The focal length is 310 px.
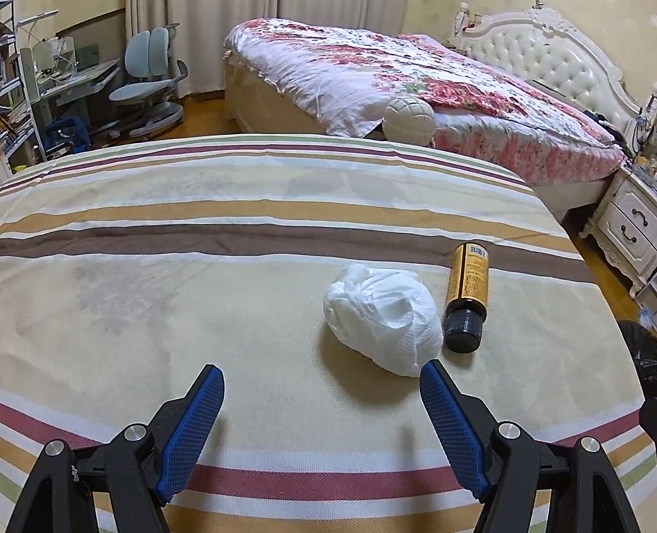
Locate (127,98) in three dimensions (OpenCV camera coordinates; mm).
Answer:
(-1261, -1108, 1476)

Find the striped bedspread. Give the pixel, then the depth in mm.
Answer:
(164, 262), 175 mm

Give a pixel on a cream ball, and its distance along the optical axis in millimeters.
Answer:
(409,120), 455 millimeters

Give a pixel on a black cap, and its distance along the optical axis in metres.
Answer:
[464, 331], 0.141 metres

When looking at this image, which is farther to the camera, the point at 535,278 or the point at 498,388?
the point at 535,278

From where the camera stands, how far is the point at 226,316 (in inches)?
6.03

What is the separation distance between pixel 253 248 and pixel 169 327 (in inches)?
2.82

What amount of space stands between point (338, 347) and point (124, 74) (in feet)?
8.73

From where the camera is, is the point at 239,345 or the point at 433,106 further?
the point at 433,106

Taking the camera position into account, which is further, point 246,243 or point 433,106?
point 433,106

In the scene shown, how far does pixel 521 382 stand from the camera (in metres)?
0.14

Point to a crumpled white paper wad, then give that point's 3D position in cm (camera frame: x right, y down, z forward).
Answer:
(384, 323), at (2.2, 2.2, 11.8)

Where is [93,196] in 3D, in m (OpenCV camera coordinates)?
(-0.215, -0.069, 0.223)

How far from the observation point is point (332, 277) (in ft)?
0.59

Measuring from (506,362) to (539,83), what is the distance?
86.59 inches

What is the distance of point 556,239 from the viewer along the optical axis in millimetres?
247

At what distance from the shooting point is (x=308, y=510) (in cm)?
9.3

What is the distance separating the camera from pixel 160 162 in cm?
26.6

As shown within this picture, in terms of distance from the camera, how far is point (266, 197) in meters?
0.23

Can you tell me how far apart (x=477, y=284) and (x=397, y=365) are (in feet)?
0.23

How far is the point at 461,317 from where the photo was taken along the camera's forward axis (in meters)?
0.15
